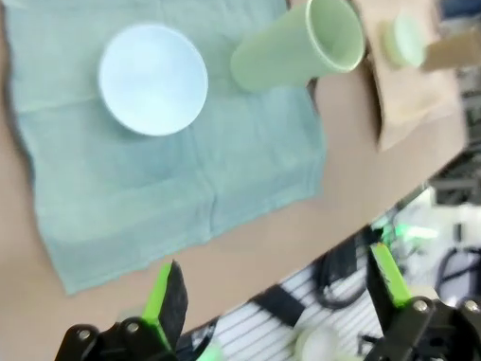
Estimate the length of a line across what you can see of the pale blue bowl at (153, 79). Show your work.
Real size: about 11.8 cm
Edges: (97, 79), (207, 79)
Size in pixels = 207 - 97 = 110 px
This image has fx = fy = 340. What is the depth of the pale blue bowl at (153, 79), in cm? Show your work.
Depth = focal length * real size / size in pixels = 340 * 11.8 / 110 = 36.5 cm
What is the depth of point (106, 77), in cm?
33.5
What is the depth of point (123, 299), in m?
0.353
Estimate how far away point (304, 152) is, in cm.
52.1
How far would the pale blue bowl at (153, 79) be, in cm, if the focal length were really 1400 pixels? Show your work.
Depth = focal length * real size / size in pixels = 1400 * 11.8 / 110 = 150.2 cm
